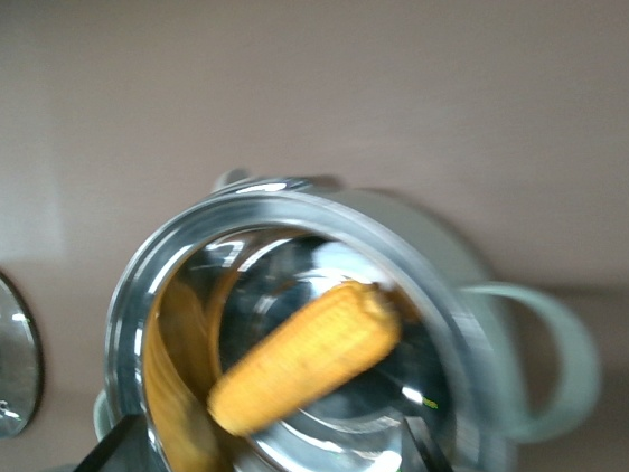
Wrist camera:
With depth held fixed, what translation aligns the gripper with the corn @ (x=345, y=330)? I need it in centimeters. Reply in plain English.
The move is 3.2 cm to the right and 1.9 cm up.

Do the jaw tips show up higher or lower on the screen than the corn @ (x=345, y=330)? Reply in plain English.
The jaw tips are lower in the shot.

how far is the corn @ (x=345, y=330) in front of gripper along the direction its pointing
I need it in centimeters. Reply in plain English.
Around 7.3 cm to go.

